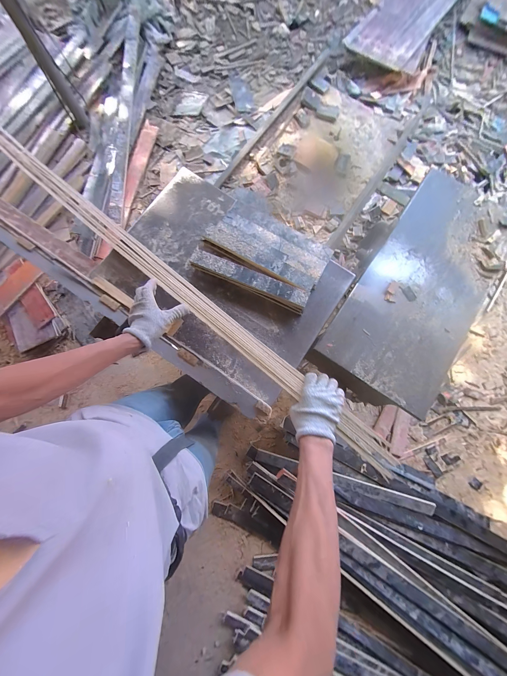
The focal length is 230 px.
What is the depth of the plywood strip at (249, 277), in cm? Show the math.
Opposite edges: (192, 254), (306, 304)
Real size ≈ 39.3 cm
Size in pixels = √((306 − 192)² + (304 − 254)²) = 124 px
Depth = focal length × real size ÷ size in pixels = 230 × 39.3 ÷ 124 = 72.9 cm
